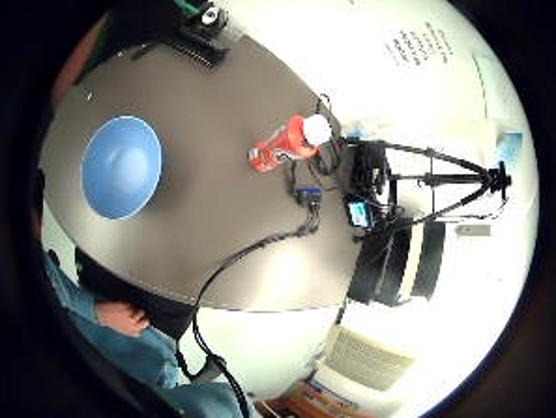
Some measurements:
(1) Is the spot at pixel (x=210, y=289) at a shallower depth than the spot at pixel (x=173, y=126)?
Solution: no
(2) How far are the spot at pixel (x=210, y=289) and the spot at pixel (x=300, y=274) from each other? Use a full sentence.
Solution: The real-world distance between the spot at pixel (x=210, y=289) and the spot at pixel (x=300, y=274) is approximately 24.9 centimeters.
(3) Measure the spot at pixel (x=285, y=201) to the spot at pixel (x=173, y=126), straight line. Use a full sentence.
Solution: The distance from the spot at pixel (x=285, y=201) to the spot at pixel (x=173, y=126) is 30.2 centimeters.
(4) How far from the camera would you say the spot at pixel (x=300, y=274) is? Use a full sentence.
Solution: In this image, the depth of the spot at pixel (x=300, y=274) is roughly 39.4 centimeters.
(5) What is the direct line distance between the spot at pixel (x=242, y=214) and the spot at pixel (x=283, y=169)? Use a full sentence.
Solution: Measured point to point, the spot at pixel (x=242, y=214) and the spot at pixel (x=283, y=169) are 15.5 centimeters apart.
